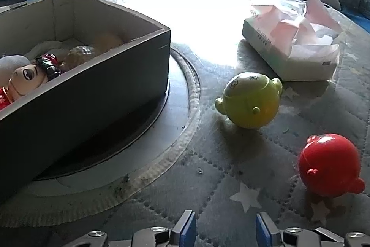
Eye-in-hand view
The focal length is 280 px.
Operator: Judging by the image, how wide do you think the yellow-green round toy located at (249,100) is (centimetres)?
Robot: Approximately 4.8 cm.
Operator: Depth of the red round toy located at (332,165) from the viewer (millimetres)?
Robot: Approximately 190 mm.
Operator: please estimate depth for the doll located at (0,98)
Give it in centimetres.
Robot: Approximately 16.7 cm.
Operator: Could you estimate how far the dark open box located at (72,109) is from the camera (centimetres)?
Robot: Approximately 18.1 cm.
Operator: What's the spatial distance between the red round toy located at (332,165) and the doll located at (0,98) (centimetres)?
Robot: Approximately 26.0 cm.
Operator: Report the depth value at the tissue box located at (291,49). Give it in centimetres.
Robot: Approximately 29.5 cm.
